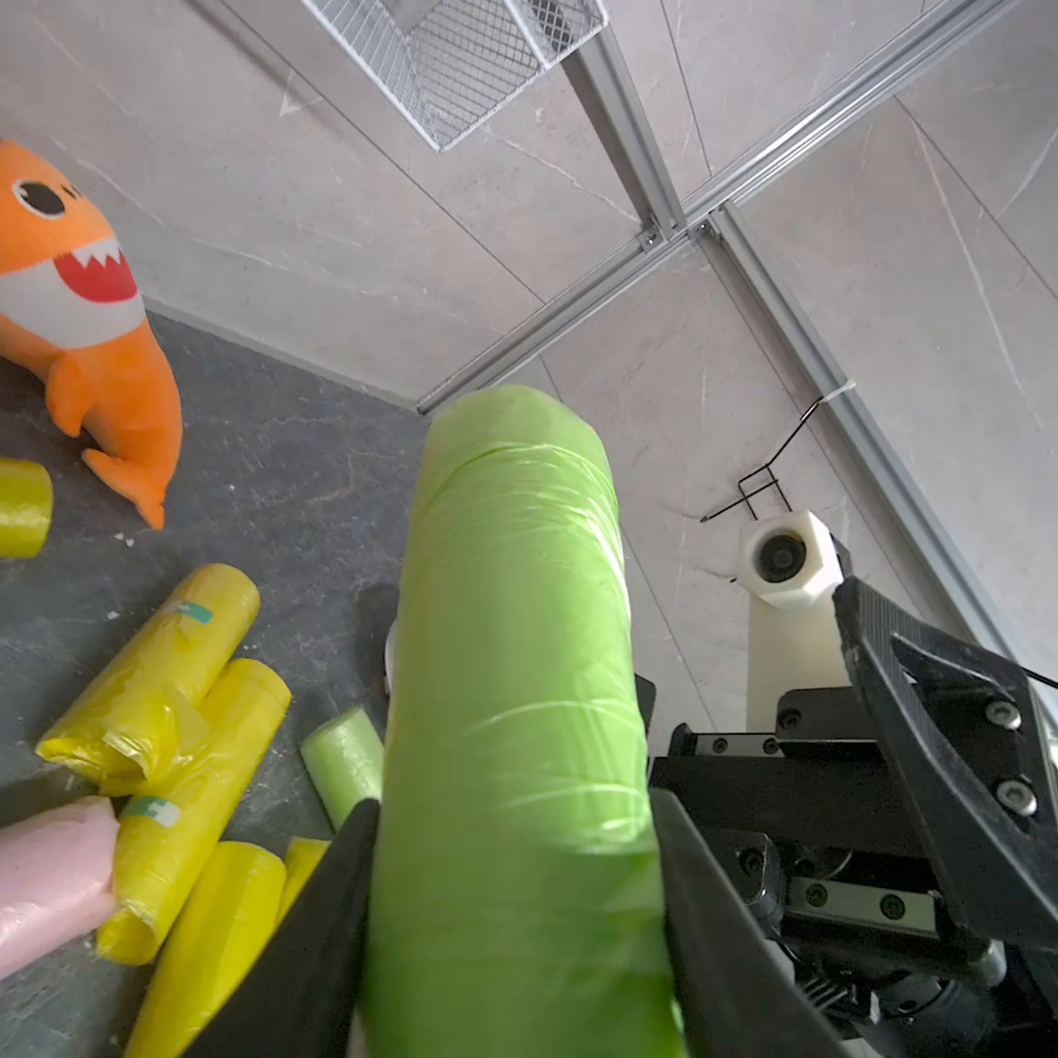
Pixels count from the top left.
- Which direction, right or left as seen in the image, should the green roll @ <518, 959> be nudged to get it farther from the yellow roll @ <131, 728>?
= right
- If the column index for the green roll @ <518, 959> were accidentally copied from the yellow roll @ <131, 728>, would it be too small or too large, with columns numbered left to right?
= too small
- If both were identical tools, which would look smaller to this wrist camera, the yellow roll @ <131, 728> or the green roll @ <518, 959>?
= the yellow roll
